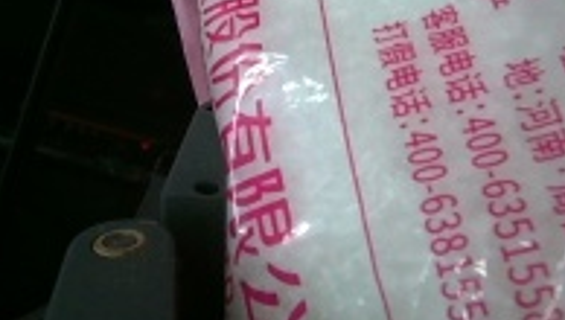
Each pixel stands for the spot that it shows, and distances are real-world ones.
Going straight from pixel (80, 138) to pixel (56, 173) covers 0.4 feet.
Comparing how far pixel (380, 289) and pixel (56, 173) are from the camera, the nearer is pixel (380, 289).
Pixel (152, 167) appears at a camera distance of 5.8 feet.
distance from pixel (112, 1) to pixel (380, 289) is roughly 5.4 feet
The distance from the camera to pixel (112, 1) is 5.3 feet.
